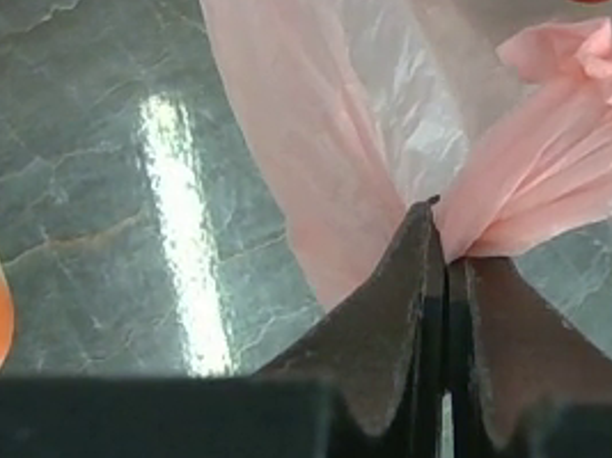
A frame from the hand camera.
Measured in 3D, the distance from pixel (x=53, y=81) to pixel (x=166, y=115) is 4.0 centimetres.
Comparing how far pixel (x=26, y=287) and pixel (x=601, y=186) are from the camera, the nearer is pixel (x=601, y=186).
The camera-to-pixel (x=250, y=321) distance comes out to 36.1 centimetres.
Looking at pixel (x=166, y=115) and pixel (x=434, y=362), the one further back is pixel (x=166, y=115).
